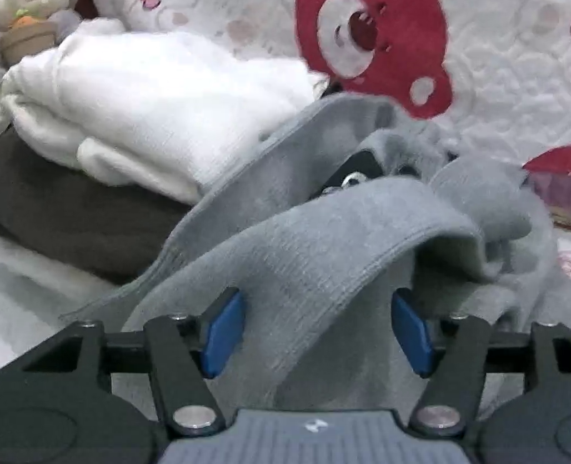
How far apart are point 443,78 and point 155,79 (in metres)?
0.342

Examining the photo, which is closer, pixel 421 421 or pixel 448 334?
pixel 421 421

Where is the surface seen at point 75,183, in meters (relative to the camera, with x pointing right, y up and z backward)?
(-0.138, 0.030, -0.249)

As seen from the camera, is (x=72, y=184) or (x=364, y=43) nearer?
(x=72, y=184)

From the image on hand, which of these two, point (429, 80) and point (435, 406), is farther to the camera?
point (429, 80)

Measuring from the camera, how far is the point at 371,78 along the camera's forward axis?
1.578 ft

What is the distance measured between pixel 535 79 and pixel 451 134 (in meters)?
0.123

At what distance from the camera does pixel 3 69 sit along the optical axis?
0.441 metres

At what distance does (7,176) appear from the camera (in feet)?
0.855

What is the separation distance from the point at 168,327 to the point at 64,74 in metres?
0.204

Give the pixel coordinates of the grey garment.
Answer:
(342,246)

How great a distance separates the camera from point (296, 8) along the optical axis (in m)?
0.480

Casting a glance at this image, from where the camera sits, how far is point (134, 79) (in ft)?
0.748

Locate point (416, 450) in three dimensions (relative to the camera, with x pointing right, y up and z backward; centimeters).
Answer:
(1.9, -3.3, -5.5)

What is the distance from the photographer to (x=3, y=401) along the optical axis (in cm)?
6.0

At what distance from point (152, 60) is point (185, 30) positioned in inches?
13.09

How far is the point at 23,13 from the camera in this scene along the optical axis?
452 millimetres

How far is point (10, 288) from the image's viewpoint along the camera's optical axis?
1.030ft
